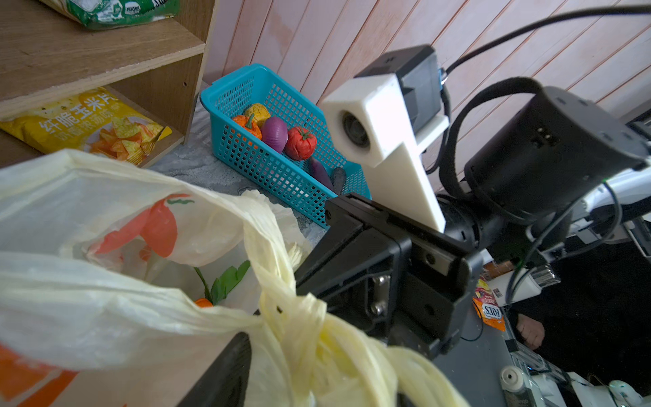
Tell me if pixel (533,73) is nearer to the camera than 0.9 metres. (yes/no)
Answer:
yes
which one is more distant pixel (437,254) or the yellow chip packet at (89,126)
Answer:
I'd go with the yellow chip packet at (89,126).
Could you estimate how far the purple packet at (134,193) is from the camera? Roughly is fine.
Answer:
I can't tell, because I don't see any purple packet.
